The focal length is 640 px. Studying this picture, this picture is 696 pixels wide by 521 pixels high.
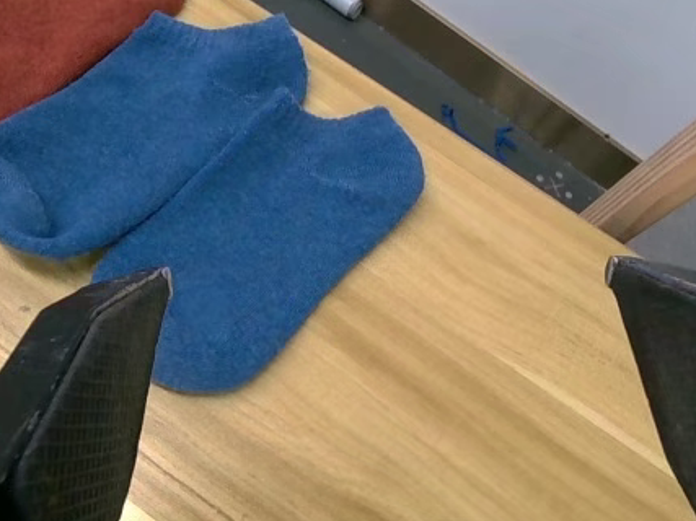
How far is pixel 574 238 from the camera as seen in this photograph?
327 millimetres

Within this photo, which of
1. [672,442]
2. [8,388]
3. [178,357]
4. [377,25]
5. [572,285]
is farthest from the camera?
[377,25]

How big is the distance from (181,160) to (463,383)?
0.504ft

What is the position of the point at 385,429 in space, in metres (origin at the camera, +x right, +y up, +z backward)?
(0.014, -0.066, -0.256)

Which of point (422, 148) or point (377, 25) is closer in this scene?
point (422, 148)

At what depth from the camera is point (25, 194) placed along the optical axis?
0.249 metres

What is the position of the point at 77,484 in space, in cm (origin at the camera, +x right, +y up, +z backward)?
(-2.9, -2.4, -6.9)

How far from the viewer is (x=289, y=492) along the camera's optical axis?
23.6cm

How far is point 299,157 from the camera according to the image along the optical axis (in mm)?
297

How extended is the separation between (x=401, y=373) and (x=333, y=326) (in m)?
0.034

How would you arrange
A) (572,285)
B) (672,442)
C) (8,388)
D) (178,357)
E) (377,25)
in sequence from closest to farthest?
(8,388), (672,442), (178,357), (572,285), (377,25)

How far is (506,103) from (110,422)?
1.142 metres

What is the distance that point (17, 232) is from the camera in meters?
0.239

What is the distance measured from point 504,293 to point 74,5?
24.8 cm

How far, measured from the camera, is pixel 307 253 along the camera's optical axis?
0.913 ft

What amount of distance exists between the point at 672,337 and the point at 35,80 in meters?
0.281

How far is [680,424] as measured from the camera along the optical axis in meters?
0.085

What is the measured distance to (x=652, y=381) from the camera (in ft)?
0.304

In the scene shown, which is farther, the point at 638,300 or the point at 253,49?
the point at 253,49

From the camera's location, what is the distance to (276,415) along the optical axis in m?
0.245

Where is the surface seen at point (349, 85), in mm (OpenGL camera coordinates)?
(0, 90, -326)

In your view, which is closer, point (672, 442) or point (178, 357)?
point (672, 442)

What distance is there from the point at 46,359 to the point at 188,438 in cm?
17.5
